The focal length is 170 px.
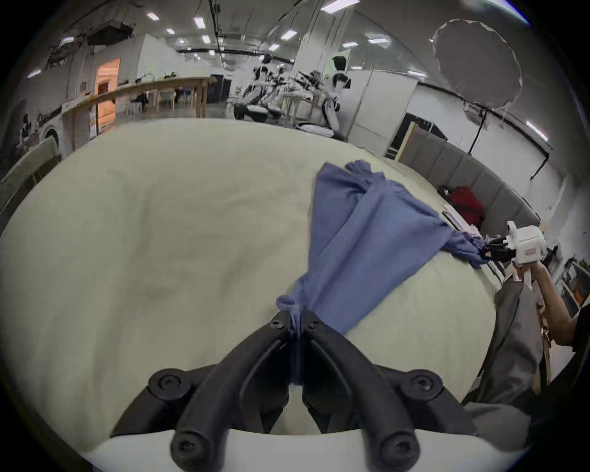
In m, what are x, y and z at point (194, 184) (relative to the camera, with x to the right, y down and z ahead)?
(-0.153, -0.078, 0.229)

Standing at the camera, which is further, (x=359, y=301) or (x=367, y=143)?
(x=367, y=143)

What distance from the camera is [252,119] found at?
291.2 cm

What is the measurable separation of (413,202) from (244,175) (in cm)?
39.8

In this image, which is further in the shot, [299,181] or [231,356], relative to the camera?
[299,181]

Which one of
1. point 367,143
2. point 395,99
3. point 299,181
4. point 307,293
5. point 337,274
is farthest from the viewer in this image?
point 367,143

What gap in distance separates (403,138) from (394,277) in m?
4.834

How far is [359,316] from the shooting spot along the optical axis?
0.138m

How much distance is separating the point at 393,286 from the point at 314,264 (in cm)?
9.8

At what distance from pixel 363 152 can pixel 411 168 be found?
528 mm

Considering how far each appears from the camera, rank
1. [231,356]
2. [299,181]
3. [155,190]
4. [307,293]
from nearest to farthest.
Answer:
[231,356] < [307,293] < [155,190] < [299,181]

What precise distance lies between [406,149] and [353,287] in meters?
1.441

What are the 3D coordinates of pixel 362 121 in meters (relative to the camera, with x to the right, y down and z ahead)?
(1.255, -2.143, 2.651)

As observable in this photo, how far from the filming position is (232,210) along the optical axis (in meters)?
0.207

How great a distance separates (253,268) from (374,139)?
3.272 m

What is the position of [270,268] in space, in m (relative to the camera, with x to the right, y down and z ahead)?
(-0.023, 0.030, 0.159)

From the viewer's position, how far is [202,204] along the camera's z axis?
0.201 m

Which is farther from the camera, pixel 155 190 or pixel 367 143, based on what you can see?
pixel 367 143

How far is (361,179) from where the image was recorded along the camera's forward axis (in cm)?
38.7

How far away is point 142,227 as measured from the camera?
14.6cm

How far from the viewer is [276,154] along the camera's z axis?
1.349ft

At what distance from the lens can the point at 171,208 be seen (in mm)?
180

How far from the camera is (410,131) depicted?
3.309ft
